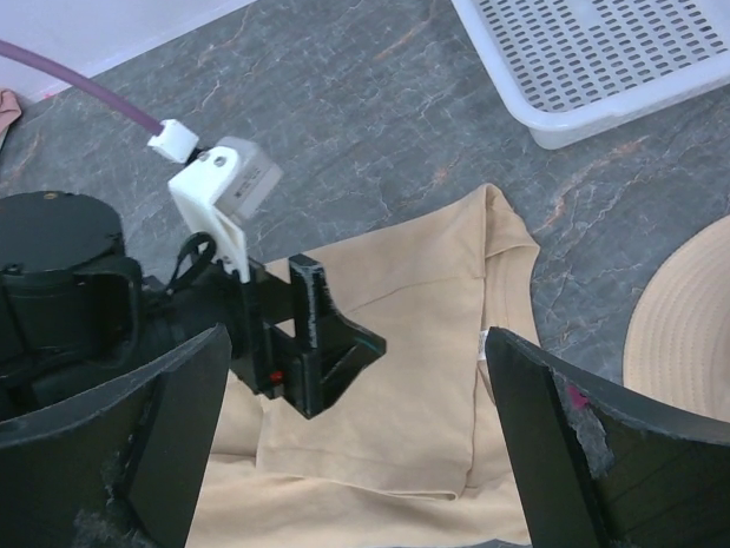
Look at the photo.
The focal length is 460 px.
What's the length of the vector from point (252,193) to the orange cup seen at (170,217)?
I can't tell, because I don't see any orange cup.

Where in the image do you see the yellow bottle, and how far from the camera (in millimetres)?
I can't find the yellow bottle in this picture.

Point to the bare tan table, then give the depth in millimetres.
I can't find the bare tan table in this picture.

Please determine whether the hat is closer to the camera than point (599,400). Answer yes or no.
no

Please tell me the depth of the basket seen at (600,51) as seen from the camera.
about 441mm

